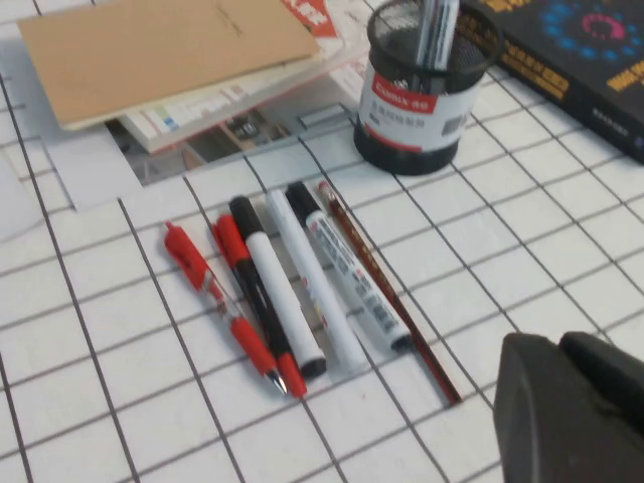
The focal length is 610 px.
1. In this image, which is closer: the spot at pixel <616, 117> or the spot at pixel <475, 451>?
The spot at pixel <475, 451>.
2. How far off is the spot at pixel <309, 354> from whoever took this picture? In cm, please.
Approximately 34.2 cm.
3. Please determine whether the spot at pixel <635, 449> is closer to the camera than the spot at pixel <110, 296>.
Yes.
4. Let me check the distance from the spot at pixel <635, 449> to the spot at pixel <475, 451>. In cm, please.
Approximately 27.8 cm.
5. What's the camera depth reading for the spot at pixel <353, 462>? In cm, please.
Approximately 32.4 cm.
